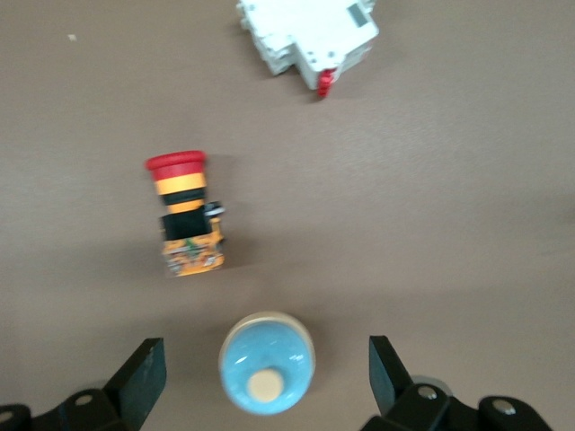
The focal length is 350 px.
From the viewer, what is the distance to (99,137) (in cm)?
24.1

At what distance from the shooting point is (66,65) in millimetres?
239

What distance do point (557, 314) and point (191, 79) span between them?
30.5 centimetres

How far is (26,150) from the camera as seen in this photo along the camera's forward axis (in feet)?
0.791

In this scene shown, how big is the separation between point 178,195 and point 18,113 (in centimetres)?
13.7

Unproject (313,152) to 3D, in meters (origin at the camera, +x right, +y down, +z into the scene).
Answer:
(0.016, -0.045, 0.241)

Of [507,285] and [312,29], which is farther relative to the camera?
[507,285]

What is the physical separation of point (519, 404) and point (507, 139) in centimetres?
19.9

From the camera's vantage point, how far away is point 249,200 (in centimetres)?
24.2

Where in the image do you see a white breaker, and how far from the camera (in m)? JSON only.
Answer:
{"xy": [305, 37], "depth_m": 0.205}

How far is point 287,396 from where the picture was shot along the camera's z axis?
0.689 feet

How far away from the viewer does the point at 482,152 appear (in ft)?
0.785

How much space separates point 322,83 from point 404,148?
7.3 cm

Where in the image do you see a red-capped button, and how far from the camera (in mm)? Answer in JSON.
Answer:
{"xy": [186, 216], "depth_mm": 214}

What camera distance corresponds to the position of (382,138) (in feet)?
0.787

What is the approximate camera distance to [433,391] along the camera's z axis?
0.102 metres

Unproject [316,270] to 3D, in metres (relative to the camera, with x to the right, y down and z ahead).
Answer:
(0.019, 0.038, 0.244)

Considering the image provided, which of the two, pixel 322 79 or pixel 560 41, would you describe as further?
pixel 560 41
